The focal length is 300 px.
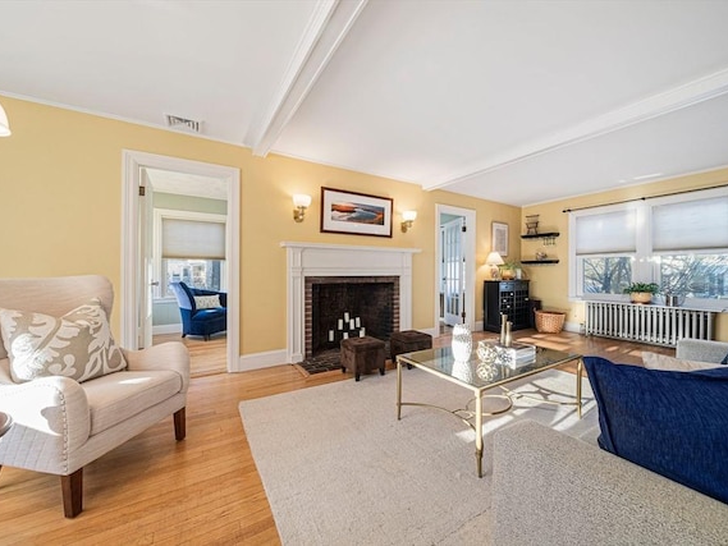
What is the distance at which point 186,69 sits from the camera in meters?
2.09

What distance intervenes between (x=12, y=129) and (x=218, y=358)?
2.70m

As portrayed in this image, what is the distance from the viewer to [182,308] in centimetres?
486

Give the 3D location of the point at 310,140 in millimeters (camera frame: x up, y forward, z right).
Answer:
(1393, 3110, -550)

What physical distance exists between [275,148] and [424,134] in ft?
5.43

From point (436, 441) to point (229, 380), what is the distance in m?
2.09

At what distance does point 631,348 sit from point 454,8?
15.4 ft

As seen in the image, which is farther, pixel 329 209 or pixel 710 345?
pixel 329 209

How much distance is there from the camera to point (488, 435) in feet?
6.20

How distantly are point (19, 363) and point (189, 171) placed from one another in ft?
6.89

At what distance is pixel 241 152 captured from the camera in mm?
3227

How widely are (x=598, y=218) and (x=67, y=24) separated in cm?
641

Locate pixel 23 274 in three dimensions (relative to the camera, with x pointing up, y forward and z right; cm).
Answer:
(-1, 247, -272)

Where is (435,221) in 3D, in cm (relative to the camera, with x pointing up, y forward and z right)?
(83, 471, 117)

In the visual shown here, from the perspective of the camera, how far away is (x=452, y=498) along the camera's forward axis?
1375mm

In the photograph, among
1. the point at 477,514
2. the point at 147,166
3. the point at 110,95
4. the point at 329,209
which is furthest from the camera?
the point at 329,209

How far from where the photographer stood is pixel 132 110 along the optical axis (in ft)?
8.62

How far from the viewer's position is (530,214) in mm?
5754

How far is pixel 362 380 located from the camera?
9.44ft

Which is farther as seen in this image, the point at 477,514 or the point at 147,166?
the point at 147,166

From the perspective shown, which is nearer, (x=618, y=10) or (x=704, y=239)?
(x=618, y=10)

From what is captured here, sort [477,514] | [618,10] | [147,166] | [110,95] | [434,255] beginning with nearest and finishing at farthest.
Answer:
[477,514] → [618,10] → [110,95] → [147,166] → [434,255]

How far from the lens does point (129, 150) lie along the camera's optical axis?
2774 mm
